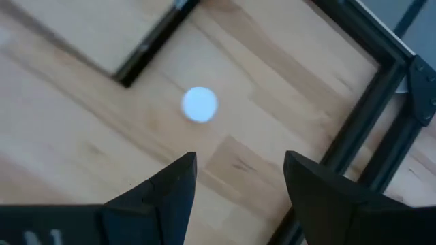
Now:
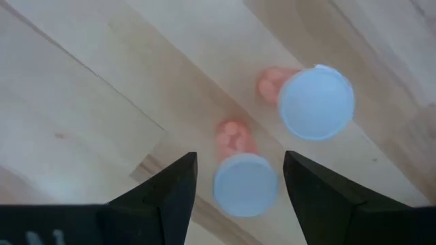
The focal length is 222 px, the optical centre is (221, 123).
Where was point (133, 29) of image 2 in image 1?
out of view
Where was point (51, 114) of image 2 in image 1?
out of view
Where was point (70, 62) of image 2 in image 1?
out of view
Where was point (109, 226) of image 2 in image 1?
on the gripper
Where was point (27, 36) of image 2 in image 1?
out of view
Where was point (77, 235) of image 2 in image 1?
on the gripper
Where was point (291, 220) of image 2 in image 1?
out of view
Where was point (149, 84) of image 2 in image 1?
out of view
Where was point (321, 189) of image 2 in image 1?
on the gripper
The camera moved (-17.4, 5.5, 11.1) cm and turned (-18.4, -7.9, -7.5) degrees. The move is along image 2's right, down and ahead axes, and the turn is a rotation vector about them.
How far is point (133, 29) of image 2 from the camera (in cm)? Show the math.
Match in image 1: out of view, so can't triangulate
Depth by eye ≈ 12.6 cm
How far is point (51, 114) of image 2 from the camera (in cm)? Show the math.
Match in image 1: out of view, so can't triangulate
Depth by eye ≈ 14.0 cm
